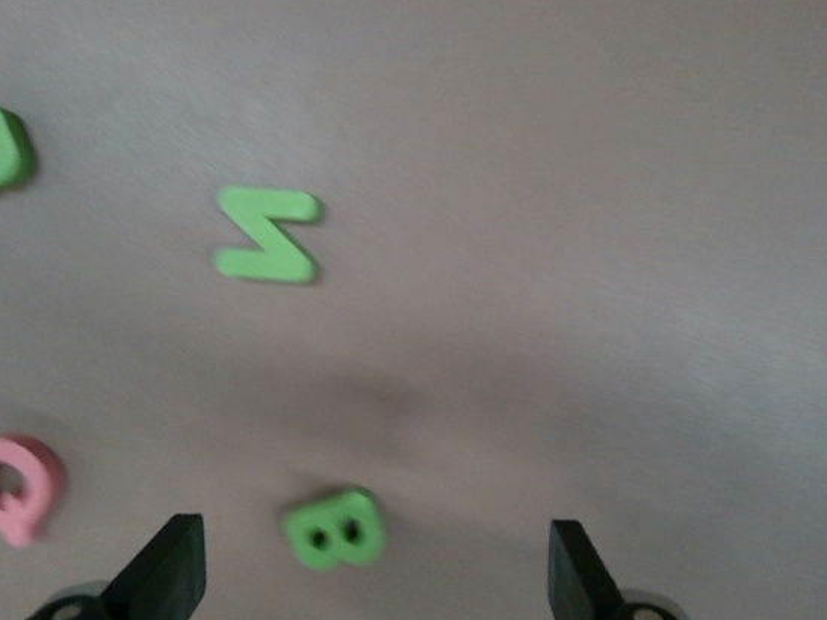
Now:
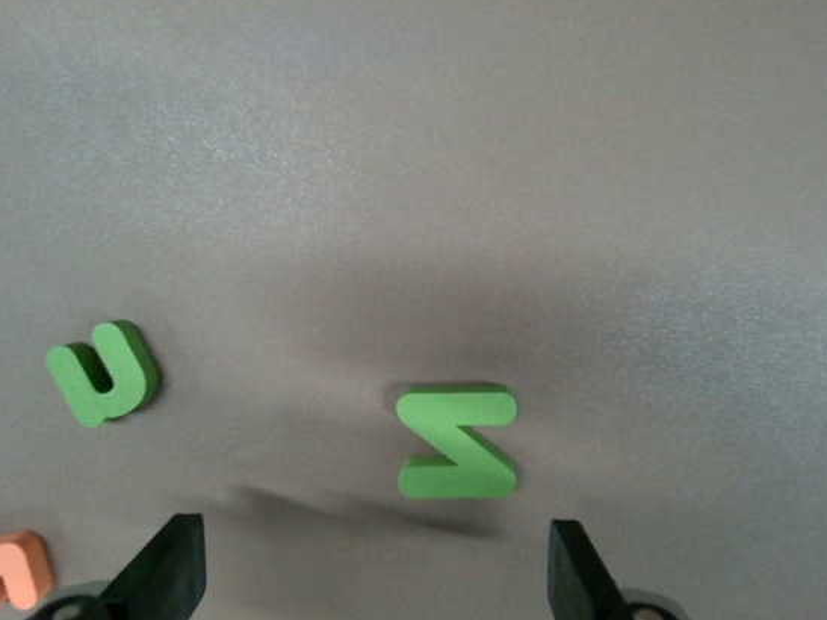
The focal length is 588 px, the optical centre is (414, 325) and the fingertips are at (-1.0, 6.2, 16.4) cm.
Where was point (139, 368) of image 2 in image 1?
[16, 149]
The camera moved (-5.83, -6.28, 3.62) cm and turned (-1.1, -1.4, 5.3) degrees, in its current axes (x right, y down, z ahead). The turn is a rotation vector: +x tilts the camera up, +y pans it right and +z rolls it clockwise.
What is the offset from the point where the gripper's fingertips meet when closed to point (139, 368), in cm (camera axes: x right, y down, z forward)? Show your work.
Same point in image 1: (16, 149)
Lens distortion: small
Corrected for the turn = (16, 149) rotated by (1.1, 1.4, -5.3) degrees = (20, 176)
Parallax in y = 176 - 368 = -192 px
Pixels from centre = 176 - 325 = -149 px
Depth = (focal length * move down - pixels from centre * move ahead) / parallax = (588 * (-6.28) - (-149) * 3.62) / (-192) = (-3692.64 - (-539.38)) / (-192) = -3153.26 / (-192) = 16.4 cm
Right of the camera = (x - centre x) * depth / focal length = (139 - 414) * 16.4 / 588 = -7.7 cm
Down from the camera = (y - centre y) * depth / focal length = (368 - 325) * 16.4 / 588 = 1.2 cm
Offset = (right, down, depth) - fingertips = (-7.7, 1.2, 16.4) - (-1.0, 6.2, 16.4) = (-6.7, -5.0, 0.0) cm
Between the fingers? no
